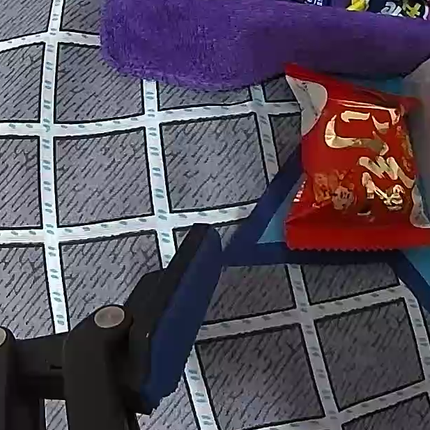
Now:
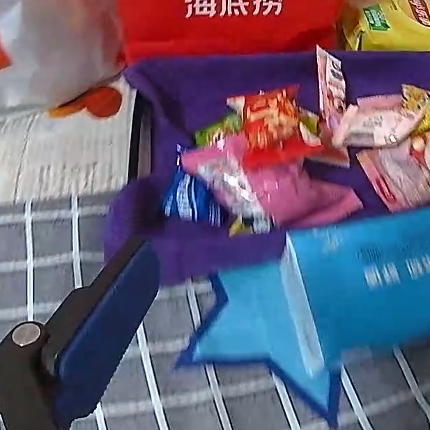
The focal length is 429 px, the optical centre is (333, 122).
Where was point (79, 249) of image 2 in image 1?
[61, 27]
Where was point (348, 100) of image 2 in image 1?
out of view
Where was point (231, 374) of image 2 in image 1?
[328, 280]
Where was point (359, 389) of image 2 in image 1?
out of view
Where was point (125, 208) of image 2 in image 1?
out of view
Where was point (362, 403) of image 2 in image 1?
out of view
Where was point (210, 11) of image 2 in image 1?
out of view
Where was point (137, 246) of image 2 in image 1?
on the gripper
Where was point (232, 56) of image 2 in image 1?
out of view
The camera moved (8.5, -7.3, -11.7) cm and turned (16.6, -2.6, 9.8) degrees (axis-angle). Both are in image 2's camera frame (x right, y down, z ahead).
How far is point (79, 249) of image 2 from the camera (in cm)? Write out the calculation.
Match in image 1: (61, 27)
Lens distortion: too large to triangulate
Estimated depth ≈ 27.4 cm
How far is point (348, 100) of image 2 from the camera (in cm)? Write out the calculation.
Match in image 1: out of view, so can't triangulate
Estimated depth ≈ 44.7 cm
